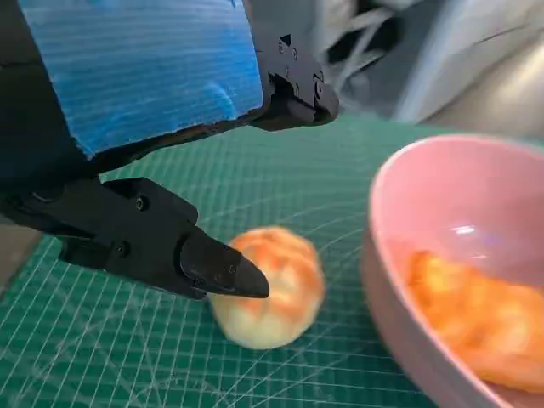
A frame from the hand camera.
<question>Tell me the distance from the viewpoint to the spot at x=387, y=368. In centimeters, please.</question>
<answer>21.5 centimeters</answer>
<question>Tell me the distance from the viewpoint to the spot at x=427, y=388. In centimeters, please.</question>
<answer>15.1 centimeters</answer>
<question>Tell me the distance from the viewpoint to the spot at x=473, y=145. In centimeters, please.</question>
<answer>23.4 centimeters</answer>
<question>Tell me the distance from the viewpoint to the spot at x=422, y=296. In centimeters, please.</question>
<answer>19.0 centimeters</answer>
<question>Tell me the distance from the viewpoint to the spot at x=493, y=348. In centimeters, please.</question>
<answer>17.5 centimeters</answer>
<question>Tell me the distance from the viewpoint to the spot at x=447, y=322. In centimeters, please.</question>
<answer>18.1 centimeters</answer>
